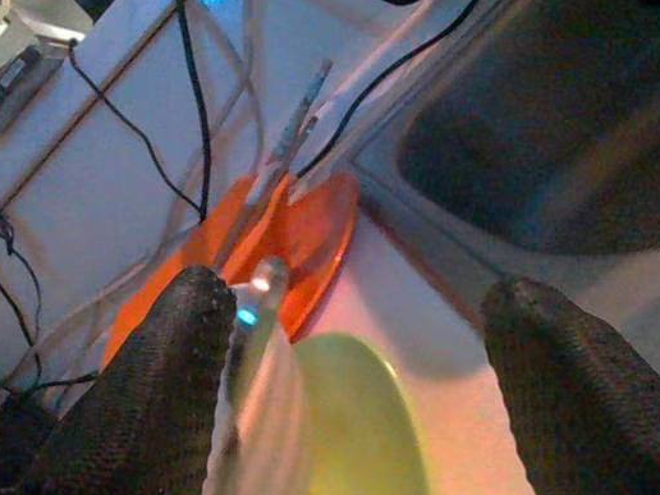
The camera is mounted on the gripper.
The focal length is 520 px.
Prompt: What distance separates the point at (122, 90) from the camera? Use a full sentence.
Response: The camera sees the point at (122, 90) at a depth of 49.0 centimetres.

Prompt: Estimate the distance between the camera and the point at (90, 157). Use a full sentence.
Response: From where the picture was taken, the point at (90, 157) is about 50.6 centimetres away.

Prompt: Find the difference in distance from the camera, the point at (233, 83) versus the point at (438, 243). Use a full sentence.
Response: The offset in depth of the point at (233, 83) relative to the point at (438, 243) is 24.5 centimetres.

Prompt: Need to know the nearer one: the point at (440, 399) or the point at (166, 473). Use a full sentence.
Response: Comparing the point at (440, 399) with the point at (166, 473), the nearer to the camera is the point at (166, 473).

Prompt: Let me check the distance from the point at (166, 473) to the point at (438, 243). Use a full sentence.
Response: The distance separating the point at (166, 473) and the point at (438, 243) is roughly 21.9 centimetres.

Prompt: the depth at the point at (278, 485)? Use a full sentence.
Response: The camera is separated from the point at (278, 485) by 13.3 centimetres.

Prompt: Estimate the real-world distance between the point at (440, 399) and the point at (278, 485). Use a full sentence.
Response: Between the point at (440, 399) and the point at (278, 485), the distance is 8.0 centimetres.

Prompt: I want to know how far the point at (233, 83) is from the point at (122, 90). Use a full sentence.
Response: The point at (233, 83) and the point at (122, 90) sit about 10.6 centimetres from each other.

